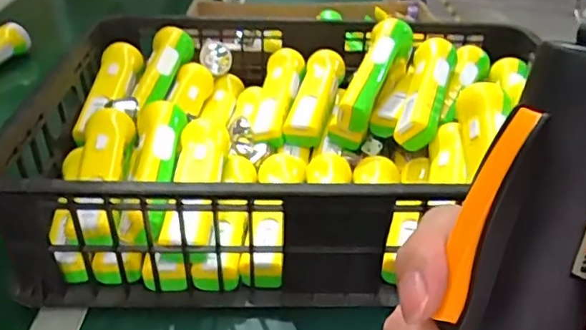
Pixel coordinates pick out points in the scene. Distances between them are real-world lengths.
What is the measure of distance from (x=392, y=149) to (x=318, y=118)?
98mm

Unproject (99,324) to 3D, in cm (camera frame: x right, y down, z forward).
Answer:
(-16.6, 13.7, 47.4)

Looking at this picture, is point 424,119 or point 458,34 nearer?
point 424,119

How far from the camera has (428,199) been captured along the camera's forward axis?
429mm

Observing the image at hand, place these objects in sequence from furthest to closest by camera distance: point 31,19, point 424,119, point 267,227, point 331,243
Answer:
point 31,19, point 424,119, point 267,227, point 331,243

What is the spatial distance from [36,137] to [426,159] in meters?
0.403

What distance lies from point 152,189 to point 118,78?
0.331m

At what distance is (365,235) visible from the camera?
0.459 m

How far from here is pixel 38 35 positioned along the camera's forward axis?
1536 mm

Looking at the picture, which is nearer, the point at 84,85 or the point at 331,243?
the point at 331,243

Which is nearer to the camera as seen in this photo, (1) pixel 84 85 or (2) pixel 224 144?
(2) pixel 224 144

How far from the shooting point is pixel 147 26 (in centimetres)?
74.8

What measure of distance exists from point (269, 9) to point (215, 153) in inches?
21.05

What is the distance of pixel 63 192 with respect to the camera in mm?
426

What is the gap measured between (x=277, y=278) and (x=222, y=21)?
0.409 metres

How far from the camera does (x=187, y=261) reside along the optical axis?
0.482 m

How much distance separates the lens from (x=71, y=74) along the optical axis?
0.641m

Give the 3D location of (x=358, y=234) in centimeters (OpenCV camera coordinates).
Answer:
(5.4, 5.8, 45.7)

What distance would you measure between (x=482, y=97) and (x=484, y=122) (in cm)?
4.0

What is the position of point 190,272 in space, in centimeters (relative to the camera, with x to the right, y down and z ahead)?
(-9.0, 9.5, 48.9)

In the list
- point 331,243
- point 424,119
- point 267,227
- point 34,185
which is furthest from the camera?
point 424,119

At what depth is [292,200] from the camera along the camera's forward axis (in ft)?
1.409

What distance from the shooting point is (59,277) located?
19.53 inches
